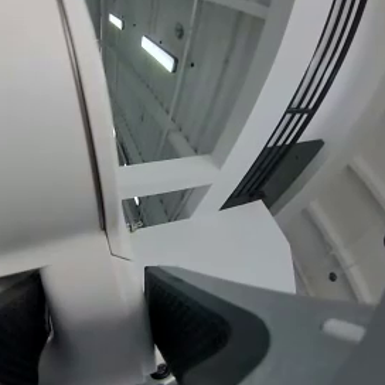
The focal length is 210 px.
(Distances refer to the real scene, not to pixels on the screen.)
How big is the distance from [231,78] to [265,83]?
0.71 m

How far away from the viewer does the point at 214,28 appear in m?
2.15

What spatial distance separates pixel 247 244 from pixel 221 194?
89.2cm

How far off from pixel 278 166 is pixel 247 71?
1766 mm

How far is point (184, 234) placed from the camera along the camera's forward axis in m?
2.93

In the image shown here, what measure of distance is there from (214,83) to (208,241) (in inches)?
78.15

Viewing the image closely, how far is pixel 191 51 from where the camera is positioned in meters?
2.58

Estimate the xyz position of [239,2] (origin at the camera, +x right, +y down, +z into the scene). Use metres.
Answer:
(0.552, -1.545, 1.526)

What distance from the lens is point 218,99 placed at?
2.46 m

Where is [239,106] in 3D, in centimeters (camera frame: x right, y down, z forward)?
(44.8, -73.1, 190.6)

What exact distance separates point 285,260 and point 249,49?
280.4cm

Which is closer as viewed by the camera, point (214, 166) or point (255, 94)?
point (255, 94)

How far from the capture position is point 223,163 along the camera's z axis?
2274 mm

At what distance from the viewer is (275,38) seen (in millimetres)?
1412

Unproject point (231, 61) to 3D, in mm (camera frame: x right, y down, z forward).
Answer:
(495, -1333, 2140)

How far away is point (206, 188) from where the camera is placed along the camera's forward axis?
2.63 meters

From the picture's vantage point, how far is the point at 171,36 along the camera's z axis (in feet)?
9.17

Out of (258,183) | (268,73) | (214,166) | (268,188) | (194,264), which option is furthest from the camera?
(268,188)

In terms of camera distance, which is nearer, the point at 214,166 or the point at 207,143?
the point at 214,166

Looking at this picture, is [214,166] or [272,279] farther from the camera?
[272,279]

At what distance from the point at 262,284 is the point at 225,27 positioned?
3.09 meters

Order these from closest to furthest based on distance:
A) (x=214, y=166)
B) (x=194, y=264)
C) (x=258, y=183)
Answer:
(x=214, y=166), (x=194, y=264), (x=258, y=183)

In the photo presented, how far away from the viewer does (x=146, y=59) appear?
3.68 metres
